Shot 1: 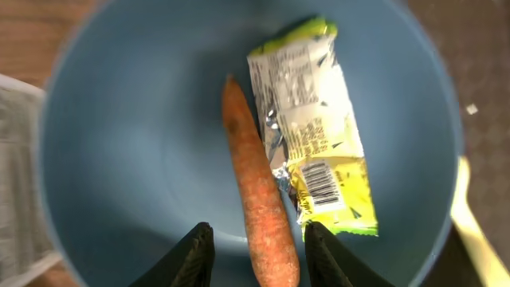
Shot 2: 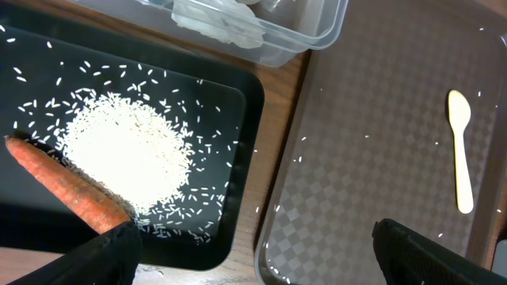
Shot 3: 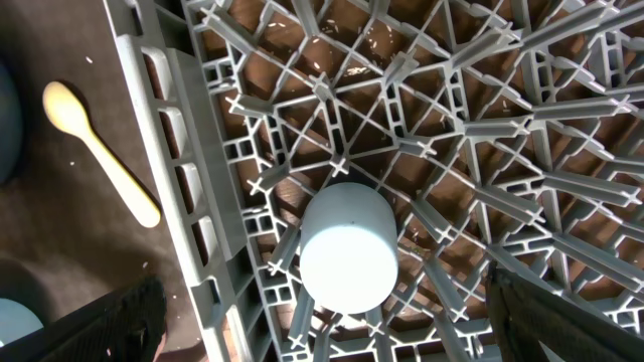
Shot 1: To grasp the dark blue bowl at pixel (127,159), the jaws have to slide left.
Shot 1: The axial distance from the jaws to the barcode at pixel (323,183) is 51 mm.
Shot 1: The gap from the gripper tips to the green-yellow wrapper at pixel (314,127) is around 78 mm.
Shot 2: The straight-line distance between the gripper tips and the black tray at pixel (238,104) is 197 mm.
